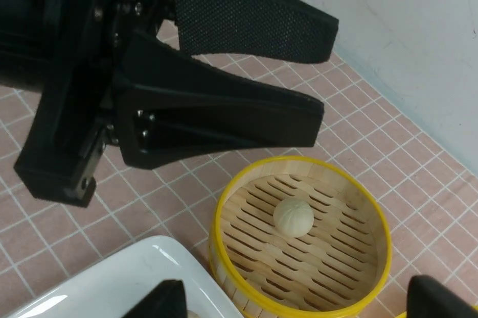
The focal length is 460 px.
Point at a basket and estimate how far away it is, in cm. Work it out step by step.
Pixel: (301, 282)
Opposite edges: (239, 173), (356, 315)
Size in pixels = sqrt((356 - 239)^2 + (315 - 173)^2) = 184 px
Physical size: about 22.6 cm
Distance = focal length * physical size / size in pixels = 460 * 22.6 / 184 = 56.5 cm
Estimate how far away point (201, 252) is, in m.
0.592
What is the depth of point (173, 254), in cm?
56.4
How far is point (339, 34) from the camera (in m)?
0.849
